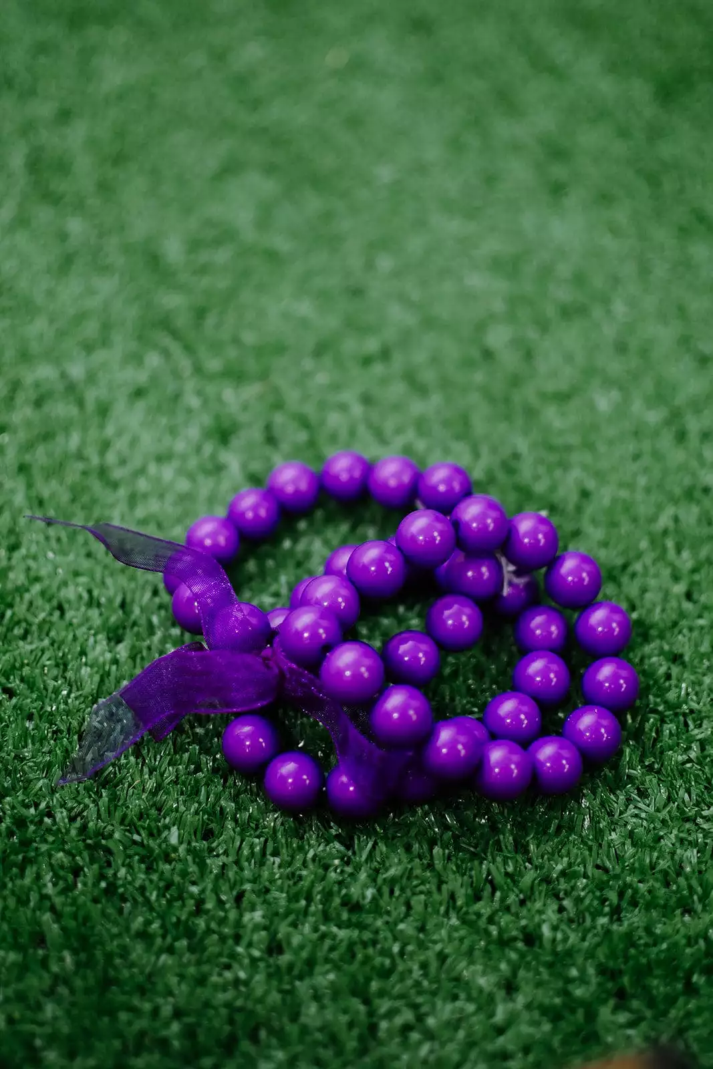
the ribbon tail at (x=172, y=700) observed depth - 296mm
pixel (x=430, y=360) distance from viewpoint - 394mm
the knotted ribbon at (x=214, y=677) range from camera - 294mm
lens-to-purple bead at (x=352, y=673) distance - 289mm
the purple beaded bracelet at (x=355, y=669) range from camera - 289mm
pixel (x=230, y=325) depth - 399mm
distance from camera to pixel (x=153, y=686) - 295mm
